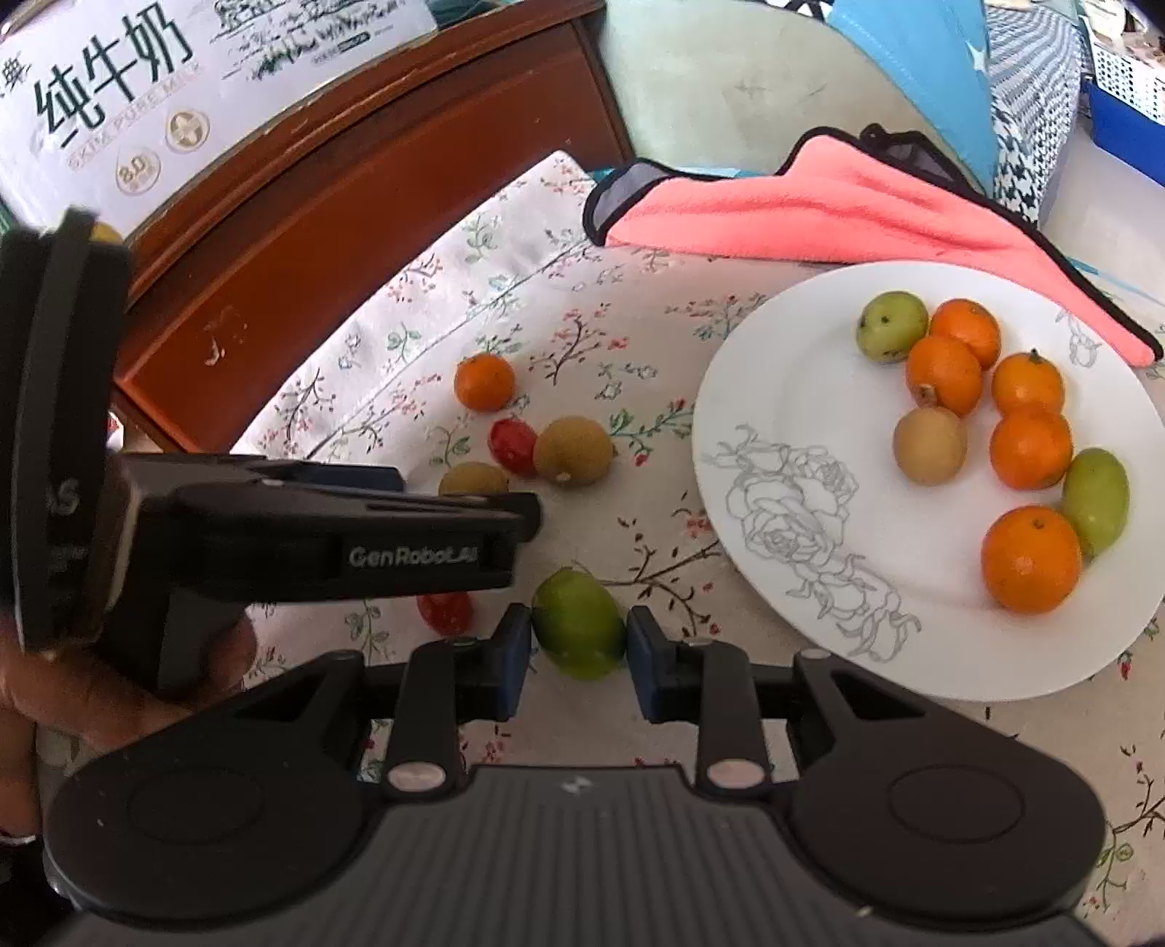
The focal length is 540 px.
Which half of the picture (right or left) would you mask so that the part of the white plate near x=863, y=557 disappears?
Right

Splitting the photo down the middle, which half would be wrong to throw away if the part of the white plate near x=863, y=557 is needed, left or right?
Right

